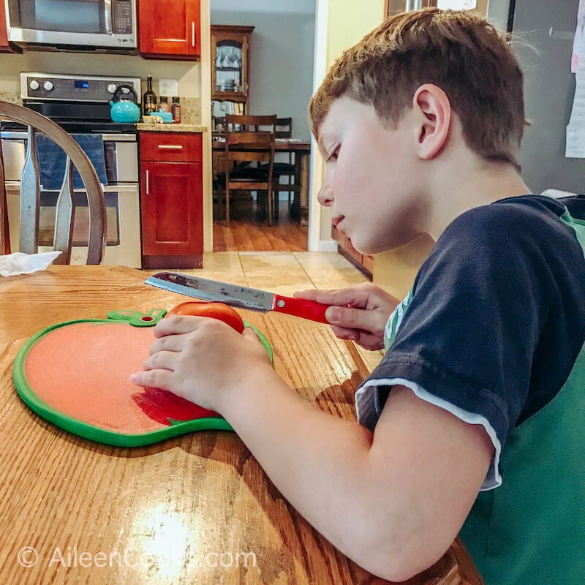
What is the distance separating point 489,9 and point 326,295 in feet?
4.72

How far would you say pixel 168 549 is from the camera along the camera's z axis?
374 mm

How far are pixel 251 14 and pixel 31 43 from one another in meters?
4.71

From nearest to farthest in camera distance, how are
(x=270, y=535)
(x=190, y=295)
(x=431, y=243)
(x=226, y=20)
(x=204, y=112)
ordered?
(x=270, y=535) → (x=190, y=295) → (x=431, y=243) → (x=204, y=112) → (x=226, y=20)

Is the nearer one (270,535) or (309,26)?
(270,535)

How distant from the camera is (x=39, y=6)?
366 cm

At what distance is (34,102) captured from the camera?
12.8 ft

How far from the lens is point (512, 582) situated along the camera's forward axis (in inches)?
22.6

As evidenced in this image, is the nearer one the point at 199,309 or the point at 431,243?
the point at 199,309

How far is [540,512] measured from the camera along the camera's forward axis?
560 millimetres

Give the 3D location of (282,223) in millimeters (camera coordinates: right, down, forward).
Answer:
(-103, -723, 6004)

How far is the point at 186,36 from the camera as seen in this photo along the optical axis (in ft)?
12.7

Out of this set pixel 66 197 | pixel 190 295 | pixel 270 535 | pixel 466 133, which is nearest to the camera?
pixel 270 535

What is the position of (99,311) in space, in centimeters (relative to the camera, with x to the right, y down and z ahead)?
(-29, 3, 86)

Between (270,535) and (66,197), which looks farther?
(66,197)

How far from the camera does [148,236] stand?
3.86 meters

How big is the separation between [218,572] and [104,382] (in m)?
0.29

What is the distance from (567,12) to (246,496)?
71.3 inches

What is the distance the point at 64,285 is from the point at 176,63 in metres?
3.57

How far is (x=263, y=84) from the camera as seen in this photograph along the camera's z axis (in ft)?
26.1

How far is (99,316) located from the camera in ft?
2.72

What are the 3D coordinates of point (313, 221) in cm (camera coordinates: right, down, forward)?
(17, -57, 462)

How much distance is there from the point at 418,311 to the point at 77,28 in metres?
4.02
